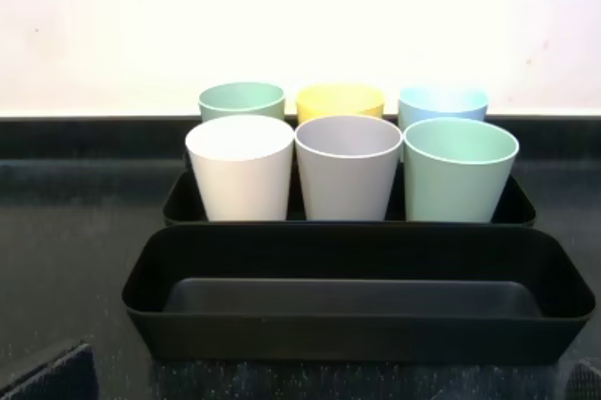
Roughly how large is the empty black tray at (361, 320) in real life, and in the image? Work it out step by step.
Actual span ≈ 26.5 cm
Opposite edges: (124, 288), (594, 295)
Apparent span = √((594 - 124)² + (295 - 288)²) = 470 px
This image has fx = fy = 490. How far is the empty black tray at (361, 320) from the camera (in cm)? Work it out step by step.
Depth = focal length · actual span / apparent span = 490 · 26.5 / 470 = 27.6 cm
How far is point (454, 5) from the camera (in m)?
0.418
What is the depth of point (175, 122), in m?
0.471
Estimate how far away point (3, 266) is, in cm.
36.7
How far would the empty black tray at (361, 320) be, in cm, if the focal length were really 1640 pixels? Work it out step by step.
Depth = focal length · actual span / apparent span = 1640 · 26.5 / 470 = 92.5 cm
